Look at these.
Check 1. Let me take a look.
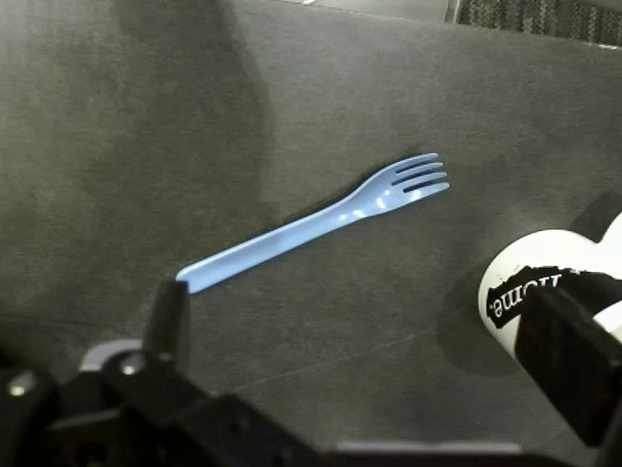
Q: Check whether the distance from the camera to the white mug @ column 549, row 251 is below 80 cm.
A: yes
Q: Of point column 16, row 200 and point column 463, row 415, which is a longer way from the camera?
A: point column 463, row 415
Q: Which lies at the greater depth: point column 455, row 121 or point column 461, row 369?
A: point column 461, row 369
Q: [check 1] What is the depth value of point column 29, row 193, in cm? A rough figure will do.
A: roughly 34 cm
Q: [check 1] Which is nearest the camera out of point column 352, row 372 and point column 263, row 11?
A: point column 263, row 11
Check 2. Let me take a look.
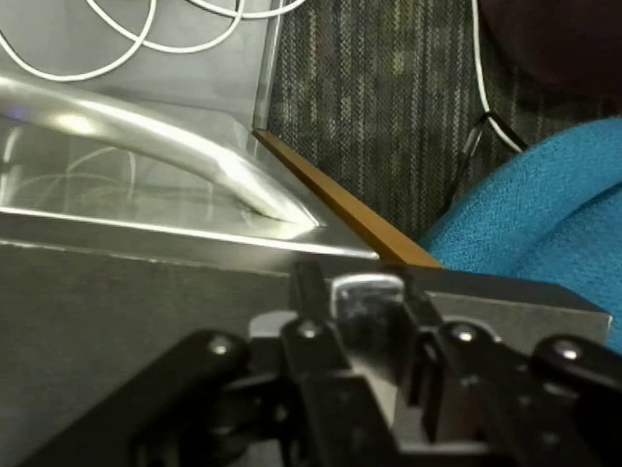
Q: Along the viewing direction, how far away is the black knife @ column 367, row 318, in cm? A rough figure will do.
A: roughly 16 cm
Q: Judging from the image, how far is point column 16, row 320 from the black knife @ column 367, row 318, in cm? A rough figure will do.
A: roughly 14 cm
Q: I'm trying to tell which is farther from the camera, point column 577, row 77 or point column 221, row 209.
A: point column 577, row 77
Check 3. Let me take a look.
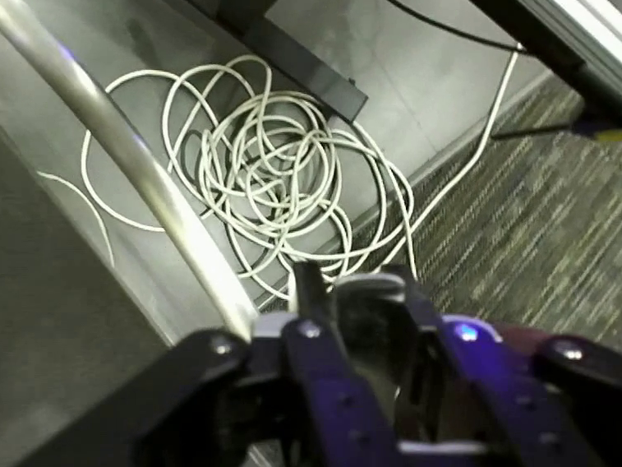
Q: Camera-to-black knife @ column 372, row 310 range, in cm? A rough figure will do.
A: roughly 16 cm
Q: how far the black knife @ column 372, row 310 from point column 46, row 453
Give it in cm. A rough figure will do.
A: roughly 9 cm
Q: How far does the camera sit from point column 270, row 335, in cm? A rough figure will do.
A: roughly 13 cm
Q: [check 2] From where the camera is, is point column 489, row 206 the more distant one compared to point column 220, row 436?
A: yes
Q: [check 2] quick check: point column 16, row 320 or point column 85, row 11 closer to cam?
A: point column 16, row 320
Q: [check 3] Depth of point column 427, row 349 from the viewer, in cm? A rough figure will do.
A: roughly 14 cm
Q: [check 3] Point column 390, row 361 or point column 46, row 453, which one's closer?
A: point column 46, row 453
